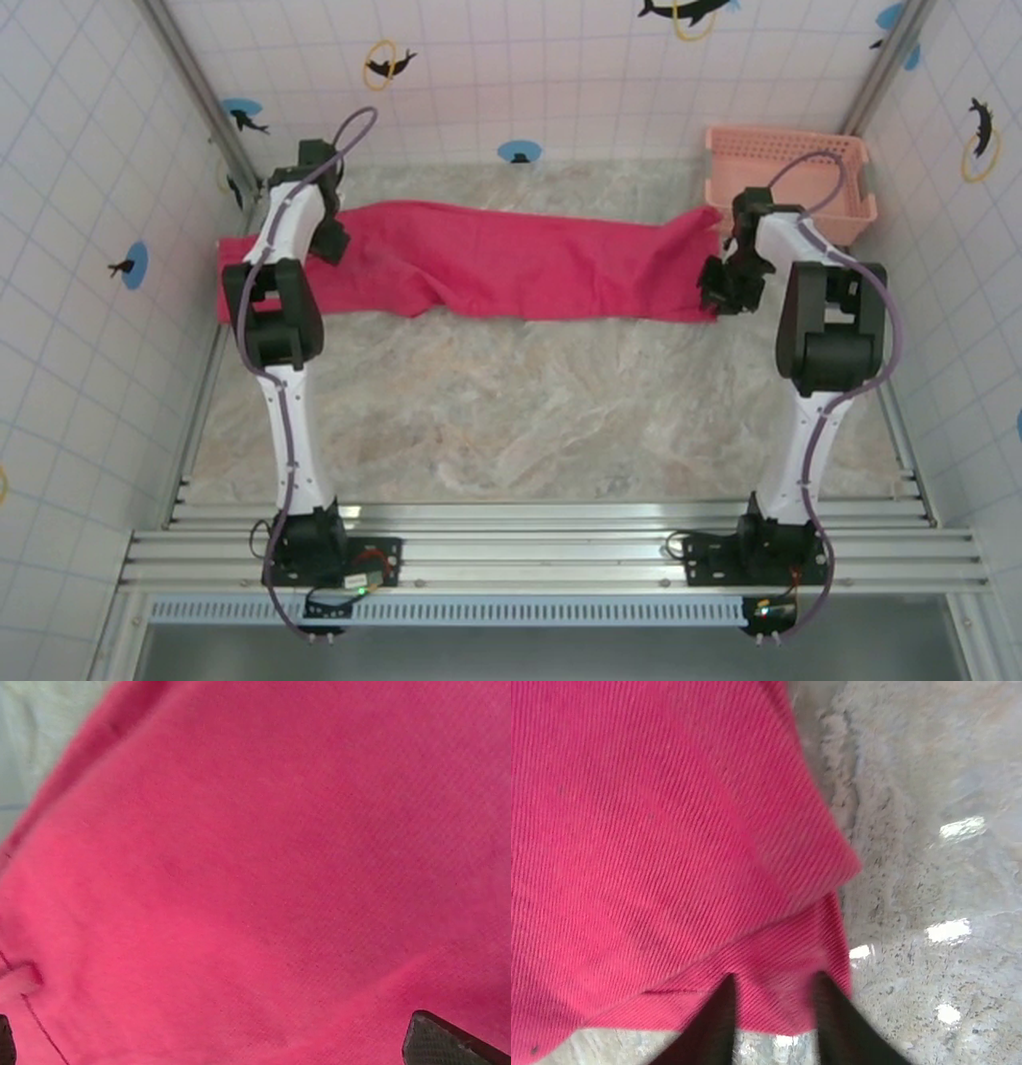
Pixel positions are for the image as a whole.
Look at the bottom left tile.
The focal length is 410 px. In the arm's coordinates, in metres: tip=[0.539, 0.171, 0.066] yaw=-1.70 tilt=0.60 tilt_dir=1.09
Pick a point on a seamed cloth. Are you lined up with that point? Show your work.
Seamed cloth: at (266, 849)
Going straight down, the gripper lands at: (287, 961)
Error right in the picture: about -0.008 m
Error up in the picture: about 0.036 m
Picture right, in the arm's axes = (cos(yaw), sin(yaw)) = (cos(-1.70), sin(-1.70)) = (-0.129, -0.992)
Picture up, in the arm's axes = (-sin(yaw), cos(yaw)) = (0.992, -0.129)
Move = error right * picture right + error up * picture up = -0.008 * (-0.129, -0.992) + 0.036 * (0.992, -0.129) = (0.037, 0.003) m
Target = tip + move = (0.539, 0.171) + (0.037, 0.003) = (0.576, 0.174) m
Length of the move = sqrt(0.037^2 + 0.003^2) = 0.037 m
Lined up (within 0.02 m)? 0.037 >= 0.02, so no
